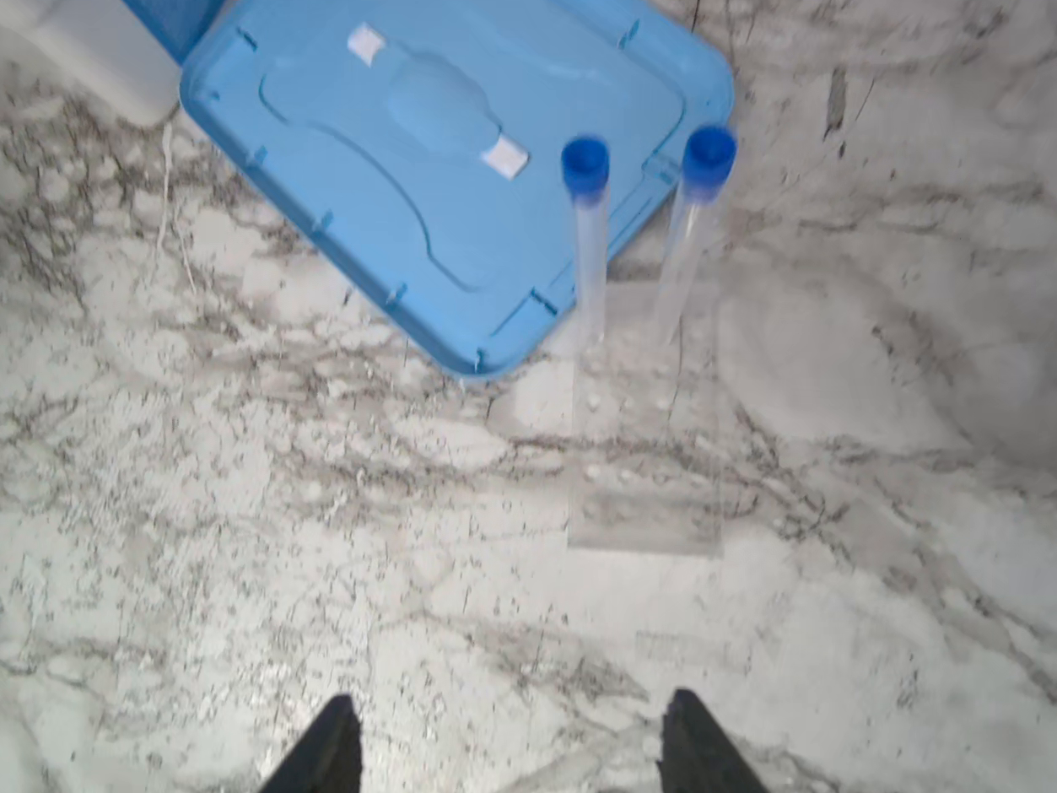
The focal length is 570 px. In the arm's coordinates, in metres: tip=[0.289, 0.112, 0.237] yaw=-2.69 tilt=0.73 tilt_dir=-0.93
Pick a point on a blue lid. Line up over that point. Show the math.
Blue lid: at (587, 178)
Going straight down, the gripper lands at: (561, 609)
Error right in the image ~ 0.020 m
Error up in the image ~ 0.137 m
Image right, in the arm's axes = (cos(yaw), sin(yaw)) = (cos(-2.69), sin(-2.69)) = (-0.900, -0.436)
Image up, in the arm's axes = (-sin(yaw), cos(yaw)) = (0.436, -0.900)
Move = error right * image right + error up * image up = 0.020 * (-0.900, -0.436) + 0.137 * (0.436, -0.900) = (0.042, -0.132) m
Target = tip + move = (0.289, 0.112) + (0.042, -0.132) = (0.331, -0.020) m
Length of the move = sqrt(0.042**2 + (-0.132)**2) = 0.139 m
Already lined up (within 0.02 m)? 0.139 >= 0.02, so no
